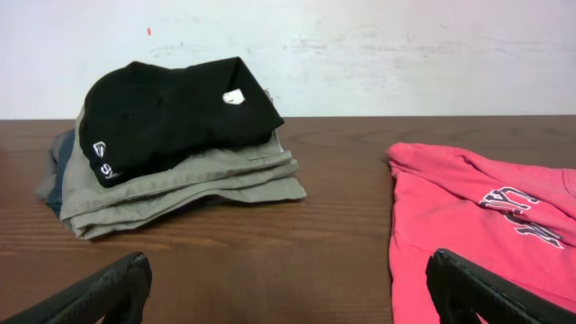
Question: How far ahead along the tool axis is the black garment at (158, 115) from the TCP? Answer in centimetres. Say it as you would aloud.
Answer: twenty-five centimetres

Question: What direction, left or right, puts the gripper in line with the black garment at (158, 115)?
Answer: left

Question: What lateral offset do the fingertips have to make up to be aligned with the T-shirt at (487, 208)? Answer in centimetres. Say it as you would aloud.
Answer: right by twenty-six centimetres

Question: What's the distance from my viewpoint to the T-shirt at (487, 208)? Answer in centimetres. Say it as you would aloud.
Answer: thirty-eight centimetres

